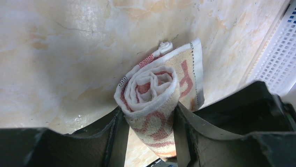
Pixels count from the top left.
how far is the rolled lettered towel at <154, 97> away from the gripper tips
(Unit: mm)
34
